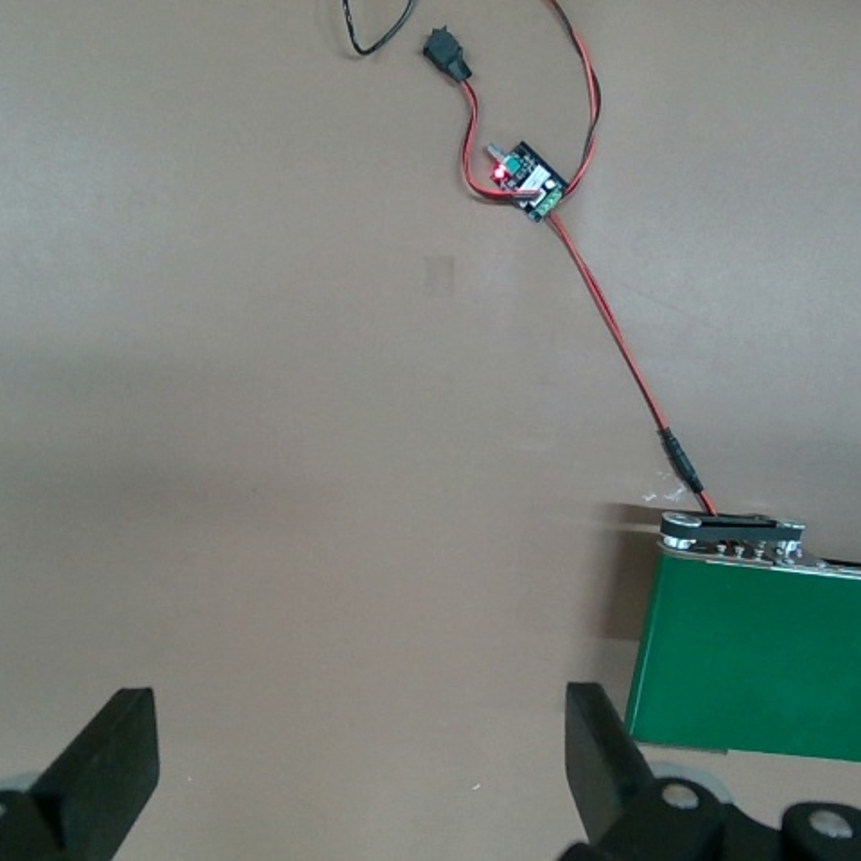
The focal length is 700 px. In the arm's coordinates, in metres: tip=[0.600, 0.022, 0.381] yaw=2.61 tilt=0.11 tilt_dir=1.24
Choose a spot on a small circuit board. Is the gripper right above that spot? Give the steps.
Small circuit board: pixel (521, 171)
Where the gripper would land: (385, 421)
Error right in the picture ≈ 0.104 m
Error up in the picture ≈ 0.186 m
Picture right, in the arm's axes = (cos(yaw), sin(yaw)) = (cos(2.61), sin(2.61)) = (-0.862, 0.507)
Picture up, in the arm's axes = (-sin(yaw), cos(yaw)) = (-0.507, -0.862)
Move = error right × picture right + error up × picture up = 0.104 × (-0.862, 0.507) + 0.186 × (-0.507, -0.862) = (-0.184, -0.108) m
Target = tip + move = (0.600, 0.022) + (-0.184, -0.108) = (0.416, -0.086) m
Distance to move = √((-0.184)² + (-0.108)²) = 0.213 m
Lined up (within 0.02 m)? 0.213 ≥ 0.02, so no
